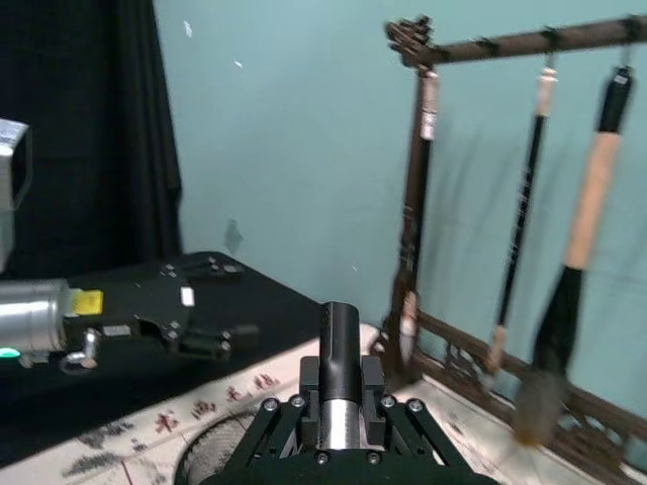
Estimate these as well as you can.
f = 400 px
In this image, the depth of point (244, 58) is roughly 0.651 m.
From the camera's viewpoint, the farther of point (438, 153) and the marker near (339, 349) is point (438, 153).
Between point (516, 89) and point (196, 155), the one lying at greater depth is point (196, 155).
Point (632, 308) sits 0.341 m from the camera.
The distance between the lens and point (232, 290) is 0.645 m.
